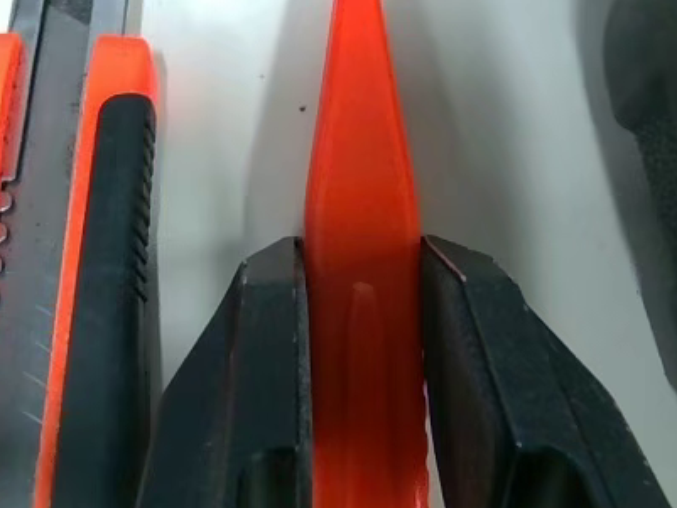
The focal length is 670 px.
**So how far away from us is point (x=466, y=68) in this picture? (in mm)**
Maybe 113mm.

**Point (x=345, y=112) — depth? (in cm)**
Around 9.6cm.

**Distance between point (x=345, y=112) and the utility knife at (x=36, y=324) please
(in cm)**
The distance is about 5.3cm.

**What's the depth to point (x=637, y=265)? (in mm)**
The depth is 105mm.

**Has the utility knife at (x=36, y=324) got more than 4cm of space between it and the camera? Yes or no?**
yes

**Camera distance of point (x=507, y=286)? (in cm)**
The camera is 8.0cm from point (x=507, y=286).

